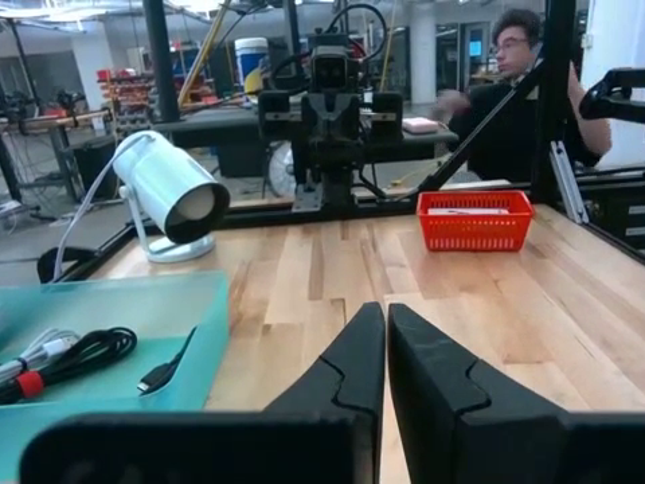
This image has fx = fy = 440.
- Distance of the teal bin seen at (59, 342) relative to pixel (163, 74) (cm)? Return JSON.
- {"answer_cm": 82.7}
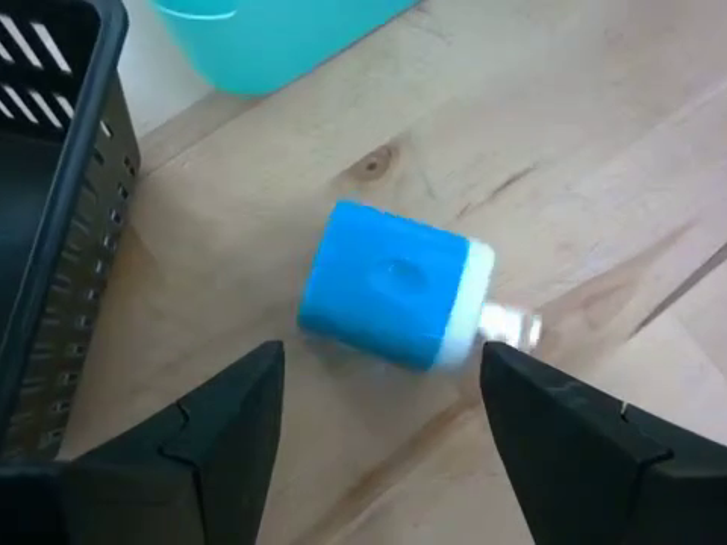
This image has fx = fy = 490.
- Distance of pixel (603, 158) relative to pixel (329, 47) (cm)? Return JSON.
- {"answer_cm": 12.2}
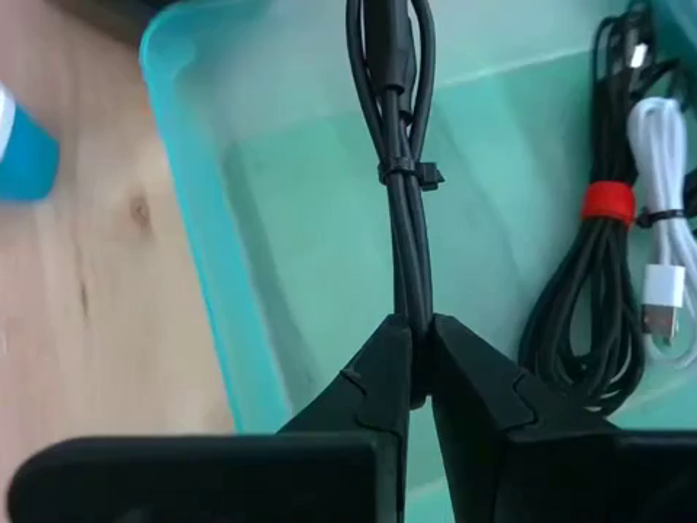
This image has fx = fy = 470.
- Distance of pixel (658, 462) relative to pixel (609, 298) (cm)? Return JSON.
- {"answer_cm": 17.5}
